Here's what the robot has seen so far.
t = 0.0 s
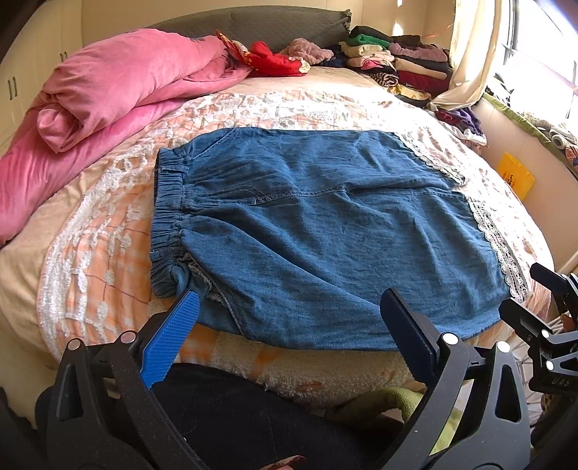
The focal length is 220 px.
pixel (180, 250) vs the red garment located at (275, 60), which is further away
the red garment located at (275, 60)
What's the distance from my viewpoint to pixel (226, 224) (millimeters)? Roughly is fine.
213 mm
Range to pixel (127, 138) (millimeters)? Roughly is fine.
441 mm
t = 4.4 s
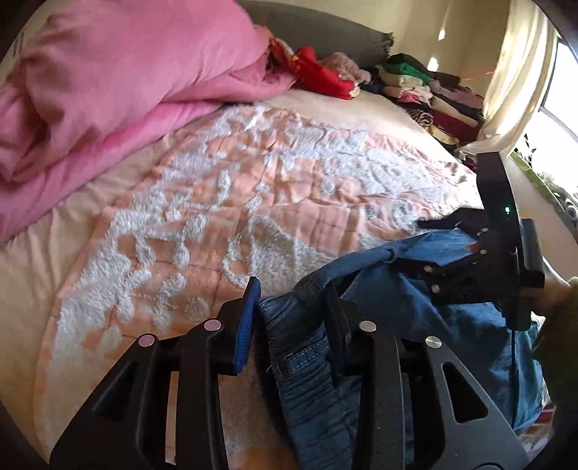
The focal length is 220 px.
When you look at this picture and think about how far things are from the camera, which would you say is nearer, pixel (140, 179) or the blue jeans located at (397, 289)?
the blue jeans located at (397, 289)
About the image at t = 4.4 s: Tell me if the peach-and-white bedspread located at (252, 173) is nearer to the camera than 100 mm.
no
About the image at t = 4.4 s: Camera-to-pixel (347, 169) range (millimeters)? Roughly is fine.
331 mm
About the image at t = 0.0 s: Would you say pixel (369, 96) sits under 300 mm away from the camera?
no
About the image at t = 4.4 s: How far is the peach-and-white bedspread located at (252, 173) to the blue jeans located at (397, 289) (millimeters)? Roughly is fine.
200 mm
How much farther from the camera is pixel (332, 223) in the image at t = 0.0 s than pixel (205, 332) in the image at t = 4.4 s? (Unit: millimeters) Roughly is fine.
163 mm
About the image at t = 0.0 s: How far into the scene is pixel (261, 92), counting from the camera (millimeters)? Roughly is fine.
663 mm
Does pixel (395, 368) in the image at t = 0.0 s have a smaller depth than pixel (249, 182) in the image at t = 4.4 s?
yes
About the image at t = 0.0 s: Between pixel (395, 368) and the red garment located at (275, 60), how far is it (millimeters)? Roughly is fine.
1162 mm
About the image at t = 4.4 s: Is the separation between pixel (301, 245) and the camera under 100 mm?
no
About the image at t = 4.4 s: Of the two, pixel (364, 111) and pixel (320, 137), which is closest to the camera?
pixel (320, 137)
